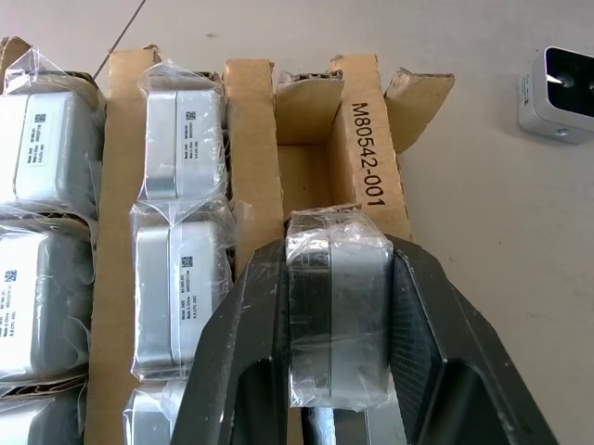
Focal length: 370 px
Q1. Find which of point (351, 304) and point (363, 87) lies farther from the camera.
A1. point (363, 87)

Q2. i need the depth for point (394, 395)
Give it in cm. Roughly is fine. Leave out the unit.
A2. 9

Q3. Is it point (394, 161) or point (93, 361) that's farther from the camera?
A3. point (394, 161)

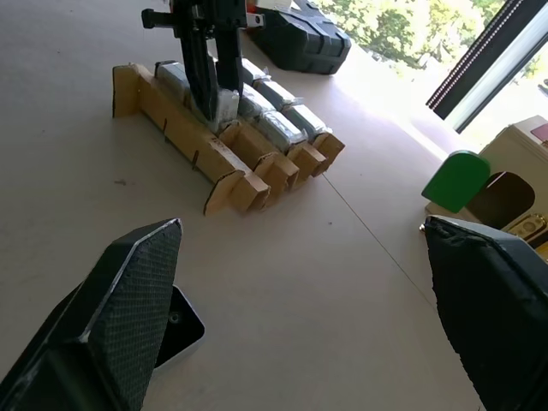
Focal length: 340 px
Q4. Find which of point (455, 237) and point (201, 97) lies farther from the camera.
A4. point (201, 97)

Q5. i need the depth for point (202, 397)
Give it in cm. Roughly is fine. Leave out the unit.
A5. 20

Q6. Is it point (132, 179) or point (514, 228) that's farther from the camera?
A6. point (514, 228)

